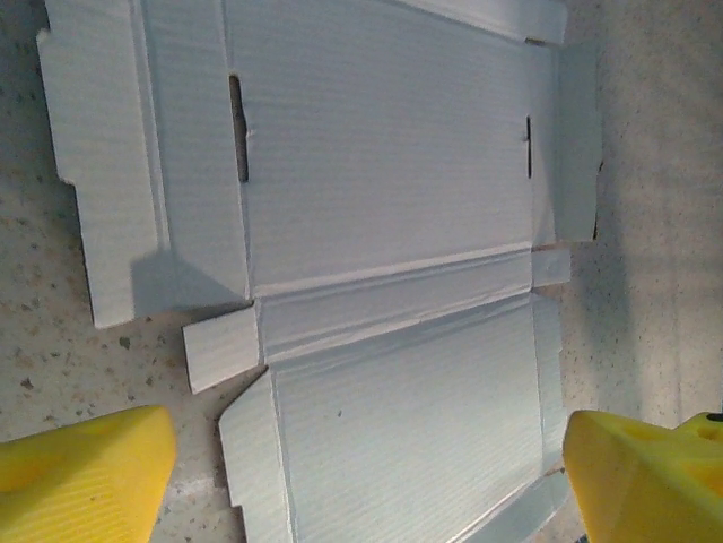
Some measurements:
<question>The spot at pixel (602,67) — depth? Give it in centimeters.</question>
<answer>34.4 cm</answer>
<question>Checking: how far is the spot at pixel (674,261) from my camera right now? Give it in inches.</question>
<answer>18.1 in</answer>
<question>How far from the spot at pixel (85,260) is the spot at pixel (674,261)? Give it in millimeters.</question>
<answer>528 mm</answer>
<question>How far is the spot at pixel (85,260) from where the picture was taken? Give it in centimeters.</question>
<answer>13.6 cm</answer>
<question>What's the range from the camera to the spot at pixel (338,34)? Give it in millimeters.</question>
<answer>192 mm</answer>
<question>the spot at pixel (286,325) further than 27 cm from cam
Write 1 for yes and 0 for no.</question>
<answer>0</answer>
